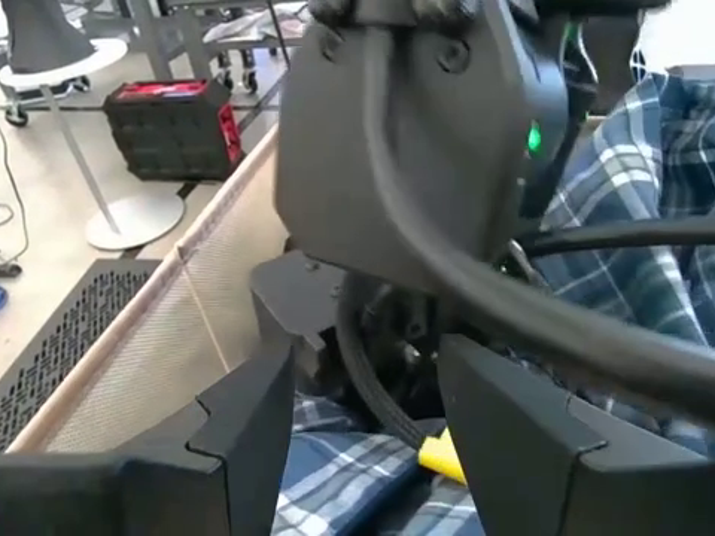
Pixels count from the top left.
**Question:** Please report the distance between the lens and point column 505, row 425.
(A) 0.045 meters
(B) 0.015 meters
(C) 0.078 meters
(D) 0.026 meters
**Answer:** C

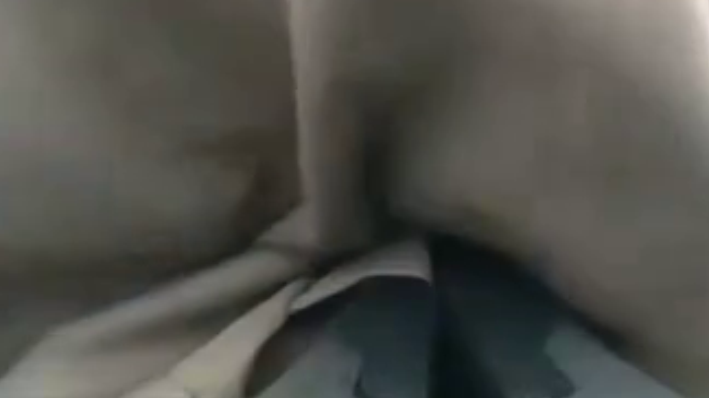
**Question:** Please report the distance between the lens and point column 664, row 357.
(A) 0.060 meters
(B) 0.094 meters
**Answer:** B

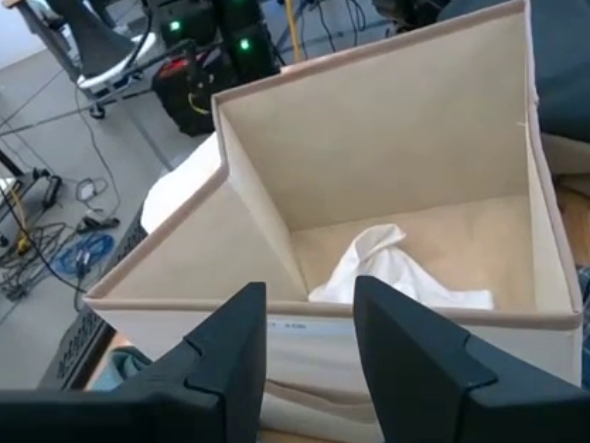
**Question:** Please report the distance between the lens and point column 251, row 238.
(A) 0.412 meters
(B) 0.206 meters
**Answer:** A

